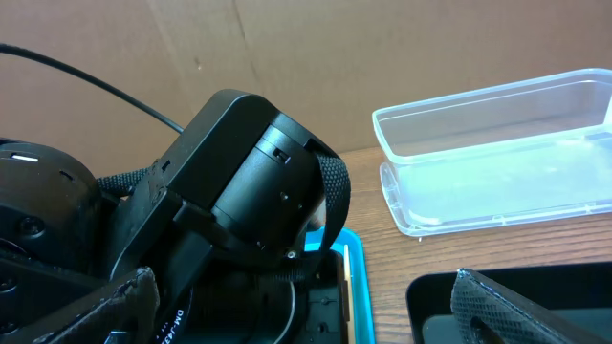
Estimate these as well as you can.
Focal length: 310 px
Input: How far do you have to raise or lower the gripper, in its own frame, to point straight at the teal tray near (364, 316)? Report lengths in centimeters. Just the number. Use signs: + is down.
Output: +15.9
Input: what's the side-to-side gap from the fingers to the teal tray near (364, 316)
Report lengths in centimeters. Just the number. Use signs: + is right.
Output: +5.3
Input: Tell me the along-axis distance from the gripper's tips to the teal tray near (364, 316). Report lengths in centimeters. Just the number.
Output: 12.3
